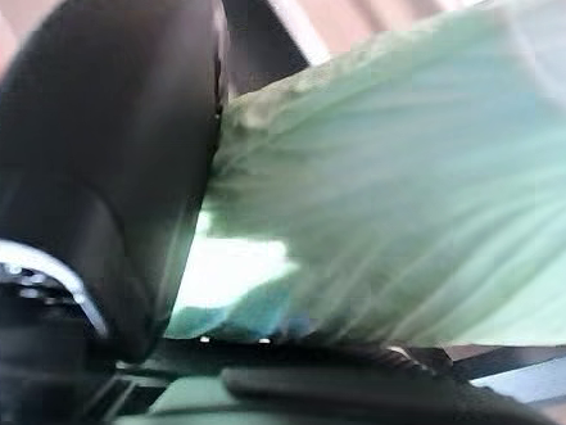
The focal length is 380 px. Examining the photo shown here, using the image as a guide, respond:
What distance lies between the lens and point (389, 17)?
27.2 cm

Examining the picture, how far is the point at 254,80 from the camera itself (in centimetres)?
26.1

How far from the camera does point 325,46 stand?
255 mm

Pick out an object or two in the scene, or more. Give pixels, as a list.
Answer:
- pale green leaf (454, 222)

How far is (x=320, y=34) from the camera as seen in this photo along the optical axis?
25.6cm

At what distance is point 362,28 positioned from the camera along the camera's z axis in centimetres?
26.5

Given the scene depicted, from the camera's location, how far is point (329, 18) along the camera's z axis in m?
0.26
